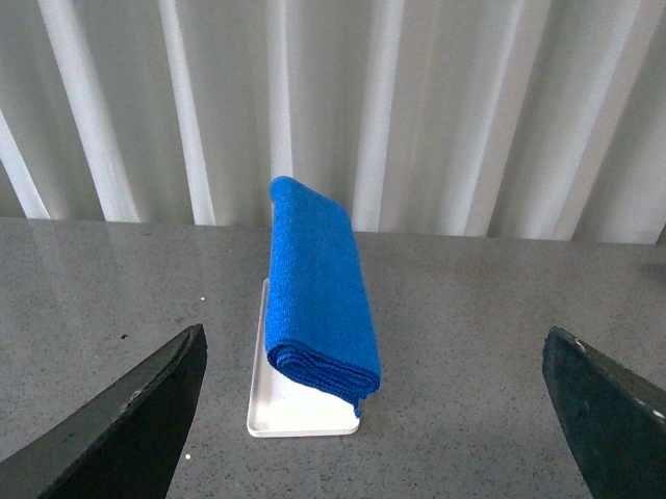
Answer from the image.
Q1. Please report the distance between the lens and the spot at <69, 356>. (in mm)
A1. About 464 mm

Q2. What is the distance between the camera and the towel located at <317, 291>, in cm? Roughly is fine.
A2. About 36 cm

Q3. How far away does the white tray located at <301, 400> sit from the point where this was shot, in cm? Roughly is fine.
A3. About 43 cm

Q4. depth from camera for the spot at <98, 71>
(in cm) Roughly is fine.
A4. About 59 cm

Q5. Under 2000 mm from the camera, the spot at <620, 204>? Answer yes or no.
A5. Yes

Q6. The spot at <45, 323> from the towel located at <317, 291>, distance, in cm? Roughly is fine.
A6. About 38 cm

